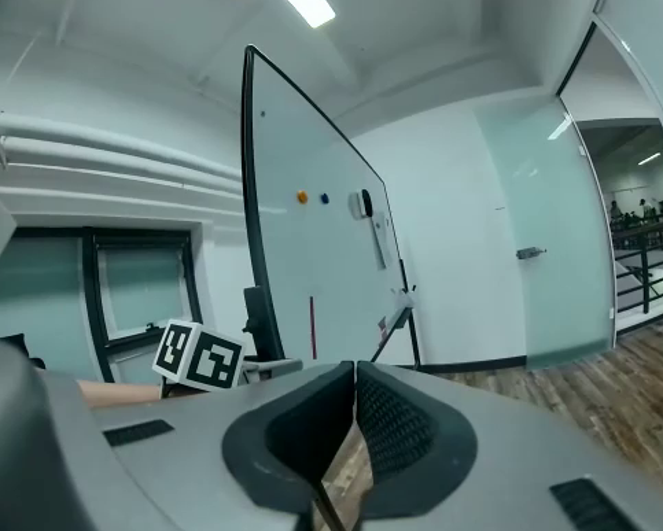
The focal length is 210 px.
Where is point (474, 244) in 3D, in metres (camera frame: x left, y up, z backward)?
(-1.202, 0.170, -1.508)

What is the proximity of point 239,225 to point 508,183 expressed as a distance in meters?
2.601

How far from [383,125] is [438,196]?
3.195ft

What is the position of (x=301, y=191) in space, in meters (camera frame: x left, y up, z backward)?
(0.075, 0.178, -0.485)

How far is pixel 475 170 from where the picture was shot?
4.718ft

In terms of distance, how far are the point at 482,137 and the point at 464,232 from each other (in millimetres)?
891

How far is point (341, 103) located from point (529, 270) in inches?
107.70

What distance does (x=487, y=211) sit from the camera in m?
1.421

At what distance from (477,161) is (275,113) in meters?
1.788

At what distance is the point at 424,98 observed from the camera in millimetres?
1671

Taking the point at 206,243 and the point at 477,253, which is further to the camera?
the point at 206,243

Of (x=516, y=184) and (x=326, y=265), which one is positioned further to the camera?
(x=516, y=184)

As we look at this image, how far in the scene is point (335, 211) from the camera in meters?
0.631

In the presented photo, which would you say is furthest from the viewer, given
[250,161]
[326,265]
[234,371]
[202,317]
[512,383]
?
[202,317]

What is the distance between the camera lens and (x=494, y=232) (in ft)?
4.611

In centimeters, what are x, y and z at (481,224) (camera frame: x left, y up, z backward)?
(-125.1, 34.4, -146.2)

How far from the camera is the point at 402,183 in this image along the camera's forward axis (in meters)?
1.804

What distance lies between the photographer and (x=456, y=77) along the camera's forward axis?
4.799 feet

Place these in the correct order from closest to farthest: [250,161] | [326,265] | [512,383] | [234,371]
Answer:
[234,371] < [250,161] < [326,265] < [512,383]

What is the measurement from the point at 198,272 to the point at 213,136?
4.576ft

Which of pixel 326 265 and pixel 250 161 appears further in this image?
pixel 326 265

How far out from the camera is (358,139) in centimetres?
201.5

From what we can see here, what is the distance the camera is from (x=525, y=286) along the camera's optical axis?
4.222 ft
